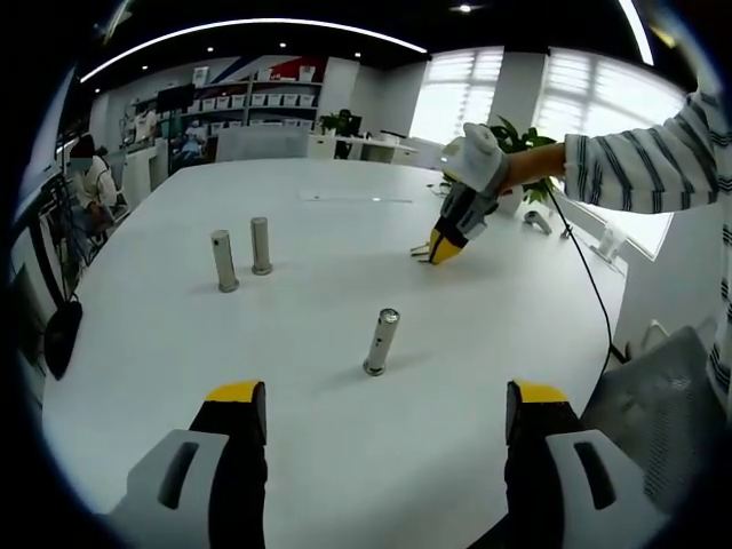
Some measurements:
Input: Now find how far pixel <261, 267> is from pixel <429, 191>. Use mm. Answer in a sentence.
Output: It comes to 665 mm.
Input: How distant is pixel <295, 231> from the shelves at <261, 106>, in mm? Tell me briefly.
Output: ~4753 mm
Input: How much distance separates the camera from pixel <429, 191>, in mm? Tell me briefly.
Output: Around 777 mm.
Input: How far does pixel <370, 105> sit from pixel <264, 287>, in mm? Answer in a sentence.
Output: That's roughly 5448 mm.
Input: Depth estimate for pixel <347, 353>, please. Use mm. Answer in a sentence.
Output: That's 200 mm.
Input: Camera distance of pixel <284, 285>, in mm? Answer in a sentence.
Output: Pixel <284, 285> sits about 254 mm away.
